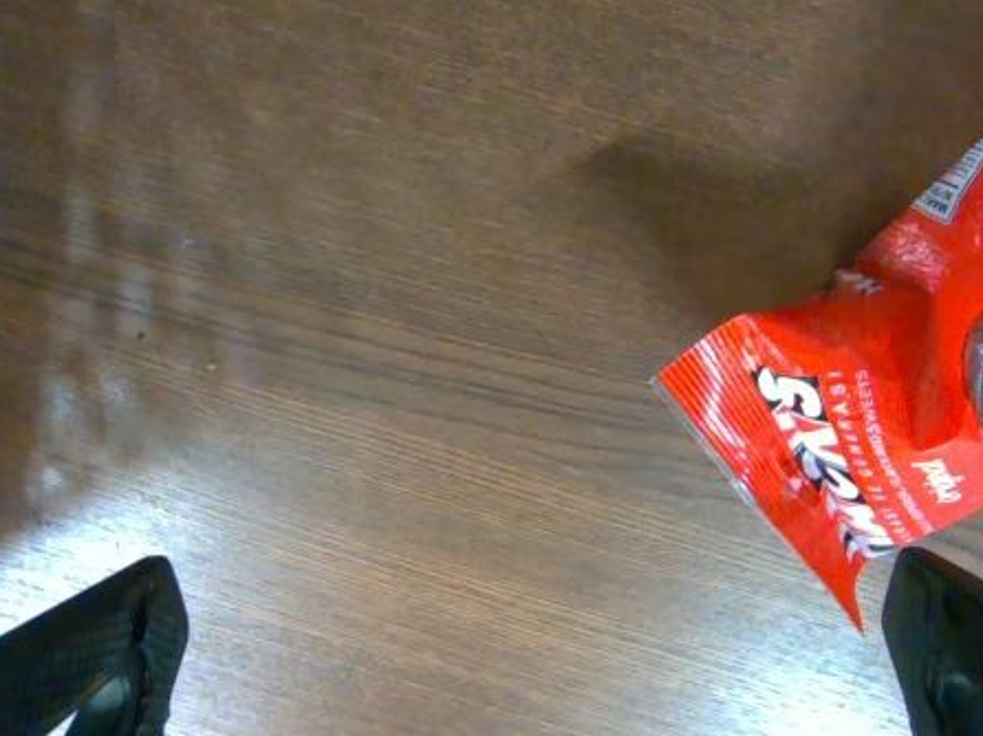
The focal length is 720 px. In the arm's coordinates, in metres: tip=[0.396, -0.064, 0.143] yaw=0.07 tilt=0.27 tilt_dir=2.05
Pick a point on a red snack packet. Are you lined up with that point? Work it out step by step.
Red snack packet: pixel (873, 402)
Going straight down, the gripper lands at: (586, 349)
Gap right in the picture ≈ 0.076 m
Gap up in the picture ≈ 0.002 m
Picture right, in the arm's axes = (cos(yaw), sin(yaw)) = (cos(0.07), sin(0.07)) = (0.998, 0.070)
Picture up, in the arm's axes = (-sin(yaw), cos(yaw)) = (-0.070, 0.998)
Move = gap right × picture right + gap up × picture up = 0.076 × (0.998, 0.070) + 0.002 × (-0.070, 0.998) = (0.076, 0.007) m
Goal = tip + move = (0.396, -0.064) + (0.076, 0.007) = (0.472, -0.057) m
Distance to move = √(0.076² + 0.007²) = 0.076 m
Lined up (within 0.02 m)? 0.076 ≥ 0.02, so no
